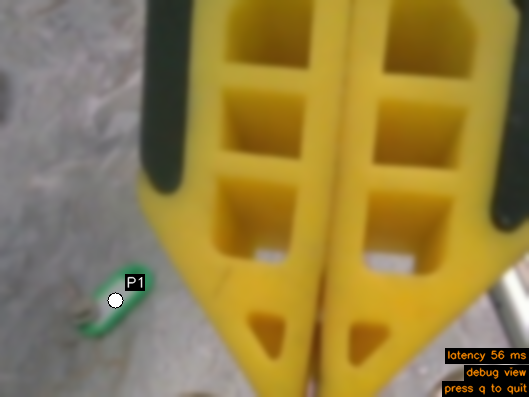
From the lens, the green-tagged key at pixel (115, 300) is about 301 mm away.
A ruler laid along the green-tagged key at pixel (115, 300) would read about 48 mm.
